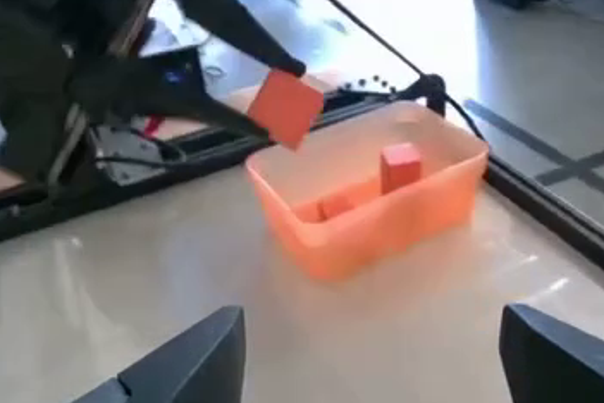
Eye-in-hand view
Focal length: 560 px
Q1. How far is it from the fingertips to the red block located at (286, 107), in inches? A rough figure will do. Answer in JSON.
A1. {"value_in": 7}

